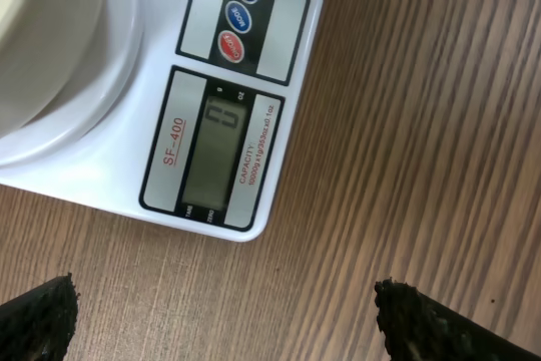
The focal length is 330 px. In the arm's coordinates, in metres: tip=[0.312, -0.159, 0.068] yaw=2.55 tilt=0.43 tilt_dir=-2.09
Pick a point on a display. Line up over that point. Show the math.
Display: pixel (224, 113)
Going straight down, the gripper lands at: (238, 240)
Error right in the picture ≈ -0.007 m
Error up in the picture ≈ 0.064 m
Picture right, in the arm's axes = (cos(yaw), sin(yaw)) = (cos(2.55), sin(2.55)) = (-0.830, 0.558)
Picture up, in the arm's axes = (-sin(yaw), cos(yaw)) = (-0.558, -0.830)
Move = error right · picture right + error up · picture up = -0.007 · (-0.830, 0.558) + 0.064 · (-0.558, -0.830) = (-0.030, -0.057) m
Goal = tip + move = (0.312, -0.159) + (-0.030, -0.057) = (0.282, -0.216) m
Distance to move = √((-0.030)² + (-0.057)²) = 0.064 m
Already lined up (within 0.02 m)? 0.064 ≥ 0.02, so no
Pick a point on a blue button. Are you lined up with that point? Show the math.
Blue button: pixel (237, 14)
Going straight down, the gripper lands at: (238, 240)
Error right in the picture ≈ -0.001 m
Error up in the picture ≈ 0.110 m
Picture right, in the arm's axes = (cos(yaw), sin(yaw)) = (cos(2.55), sin(2.55)) = (-0.830, 0.558)
Picture up, in the arm's axes = (-sin(yaw), cos(yaw)) = (-0.558, -0.830)
Move = error right · picture right + error up · picture up = -0.001 · (-0.830, 0.558) + 0.110 · (-0.558, -0.830) = (-0.061, -0.092) m
Goal = tip + move = (0.312, -0.159) + (-0.061, -0.092) = (0.251, -0.251) m
Distance to move = √((-0.061)² + (-0.092)²) = 0.110 m
Lined up (within 0.02 m)? 0.110 ≥ 0.02, so no
